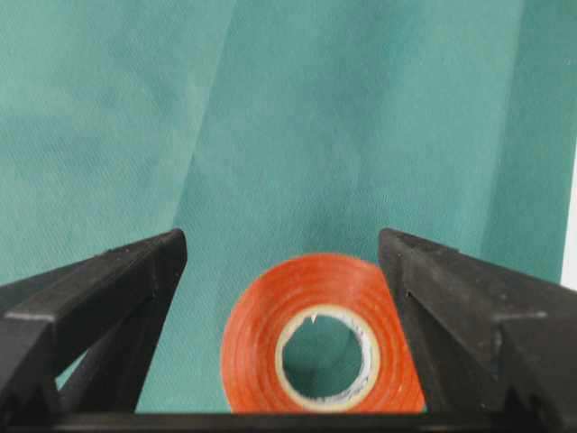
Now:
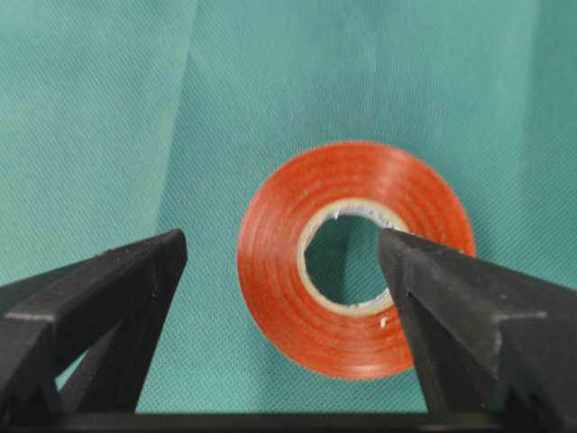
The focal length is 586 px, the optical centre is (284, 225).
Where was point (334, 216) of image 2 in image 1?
[312, 319]
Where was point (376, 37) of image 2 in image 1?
[360, 158]
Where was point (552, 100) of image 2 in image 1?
[507, 229]
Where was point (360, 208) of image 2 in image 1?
[335, 313]
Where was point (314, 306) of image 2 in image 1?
[286, 400]
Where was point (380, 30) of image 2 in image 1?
[363, 152]
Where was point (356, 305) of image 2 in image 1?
[323, 399]
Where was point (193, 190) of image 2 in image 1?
[185, 280]
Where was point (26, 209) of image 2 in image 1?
hidden
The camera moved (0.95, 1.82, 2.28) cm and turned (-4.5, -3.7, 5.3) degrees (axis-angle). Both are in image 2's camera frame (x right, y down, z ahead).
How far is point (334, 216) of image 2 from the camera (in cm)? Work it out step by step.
In image 1: (312, 319)
Lens distortion: small
With the camera's turn undone = (312, 319) rotated by (4.5, 3.7, -5.3) degrees = (356, 268)
Shift in y = 268 − 216 = 52 px
Pixels from centre = 268 − 225 = 43 px
Depth = (focal length × move down − pixels from centre × move ahead) ÷ shift = (586 × 1.82 − 43 × 2.28) ÷ 52 = (1066.52 − 98.04) ÷ 52 = 968.48 ÷ 52 = 18.6 cm
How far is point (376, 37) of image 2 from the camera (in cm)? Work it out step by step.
In image 1: (360, 158)
Lens distortion: small
With the camera's turn undone = (360, 158) rotated by (4.5, 3.7, -5.3) degrees = (391, 101)
Shift in y = 101 − 37 = 64 px
Pixels from centre = 101 − 225 = -124 px
Depth = (focal length × move down − pixels from centre × move ahead) ÷ shift = (586 × 1.82 − (-124) × 2.28) ÷ 64 = (1066.52 − (-282.72)) ÷ 64 = 1349.24 ÷ 64 = 21.1 cm
